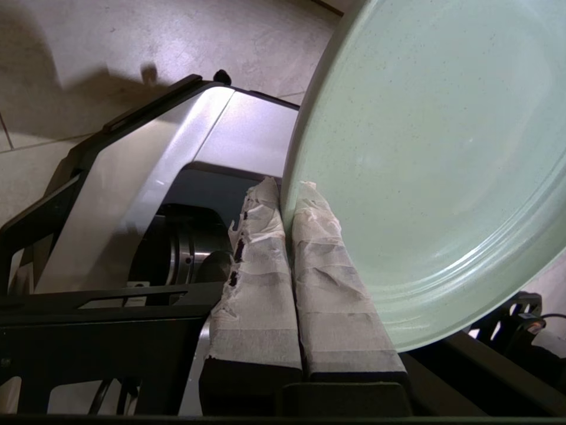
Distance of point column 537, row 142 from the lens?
0.198 m from the camera.
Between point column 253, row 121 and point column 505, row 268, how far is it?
It's about 0.310 m.
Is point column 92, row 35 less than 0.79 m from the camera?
yep
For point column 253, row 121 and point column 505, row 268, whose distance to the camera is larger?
Point column 253, row 121 is the farther one.
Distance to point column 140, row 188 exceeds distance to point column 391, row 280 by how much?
About 0.197 m further away.
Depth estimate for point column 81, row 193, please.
I'd estimate 0.382 m.
